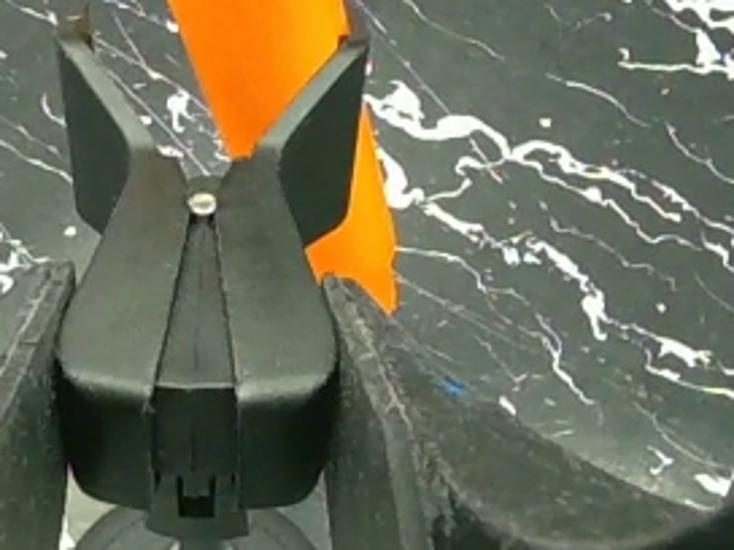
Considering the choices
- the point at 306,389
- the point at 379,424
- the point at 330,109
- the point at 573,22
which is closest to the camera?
the point at 379,424

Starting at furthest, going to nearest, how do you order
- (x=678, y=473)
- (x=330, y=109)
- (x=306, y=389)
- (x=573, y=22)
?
(x=573, y=22)
(x=678, y=473)
(x=330, y=109)
(x=306, y=389)

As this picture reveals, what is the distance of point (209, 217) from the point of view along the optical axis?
0.145 meters

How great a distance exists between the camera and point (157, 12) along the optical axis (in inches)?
20.30

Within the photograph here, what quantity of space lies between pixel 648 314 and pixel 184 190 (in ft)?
1.219

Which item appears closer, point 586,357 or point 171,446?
point 171,446

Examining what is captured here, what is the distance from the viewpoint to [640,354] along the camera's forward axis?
480 millimetres

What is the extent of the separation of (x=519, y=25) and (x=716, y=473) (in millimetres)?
231

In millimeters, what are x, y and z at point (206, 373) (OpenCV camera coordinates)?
(-18, 11, 120)

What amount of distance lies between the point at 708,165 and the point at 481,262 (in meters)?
0.127

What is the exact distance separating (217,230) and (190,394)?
0.030m

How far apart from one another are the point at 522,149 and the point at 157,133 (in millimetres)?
173

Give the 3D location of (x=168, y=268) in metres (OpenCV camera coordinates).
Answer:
(-0.025, -0.001, 0.133)

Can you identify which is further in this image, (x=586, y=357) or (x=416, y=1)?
(x=416, y=1)

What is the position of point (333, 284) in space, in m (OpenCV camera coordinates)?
(-0.005, 0.001, 0.138)

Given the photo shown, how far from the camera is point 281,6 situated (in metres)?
0.190

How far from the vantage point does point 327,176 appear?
0.178 m

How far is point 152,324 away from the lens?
0.408ft

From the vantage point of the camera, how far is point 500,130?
1.695 ft

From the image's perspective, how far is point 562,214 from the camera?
19.80 inches

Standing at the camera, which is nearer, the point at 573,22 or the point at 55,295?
the point at 55,295

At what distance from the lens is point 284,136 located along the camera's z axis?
160 mm

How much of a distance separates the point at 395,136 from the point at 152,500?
0.395 meters
